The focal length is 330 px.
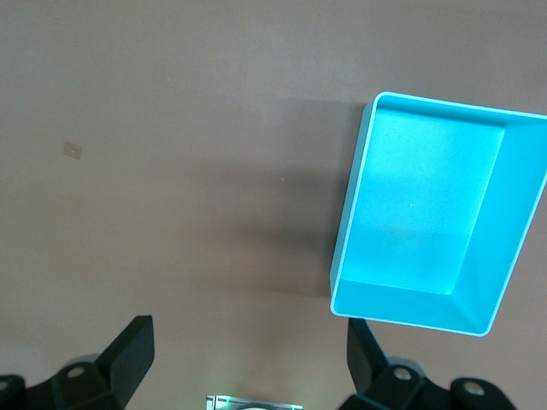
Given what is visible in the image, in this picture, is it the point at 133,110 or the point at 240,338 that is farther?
the point at 240,338

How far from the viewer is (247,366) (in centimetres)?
64.6

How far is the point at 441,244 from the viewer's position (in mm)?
559

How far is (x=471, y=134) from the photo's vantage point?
50.8 cm

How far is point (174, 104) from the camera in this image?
52.0cm

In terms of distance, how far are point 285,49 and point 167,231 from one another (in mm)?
356

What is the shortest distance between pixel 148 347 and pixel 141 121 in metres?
0.46

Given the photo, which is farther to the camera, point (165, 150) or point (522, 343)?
point (522, 343)

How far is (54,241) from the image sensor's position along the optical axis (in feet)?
1.94

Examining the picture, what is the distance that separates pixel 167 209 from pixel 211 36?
0.29m

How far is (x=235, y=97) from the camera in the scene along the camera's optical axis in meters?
0.51

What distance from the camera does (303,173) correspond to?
1.772ft

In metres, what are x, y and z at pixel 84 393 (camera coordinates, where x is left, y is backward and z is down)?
(0.056, -0.097, 0.055)

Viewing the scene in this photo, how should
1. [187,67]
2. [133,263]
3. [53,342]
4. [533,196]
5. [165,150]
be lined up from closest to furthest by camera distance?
[533,196]
[187,67]
[165,150]
[133,263]
[53,342]

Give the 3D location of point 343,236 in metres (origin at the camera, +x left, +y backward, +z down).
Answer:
(-0.101, -0.498, 0.045)

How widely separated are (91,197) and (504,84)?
2.248ft

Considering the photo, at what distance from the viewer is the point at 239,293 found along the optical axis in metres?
0.60
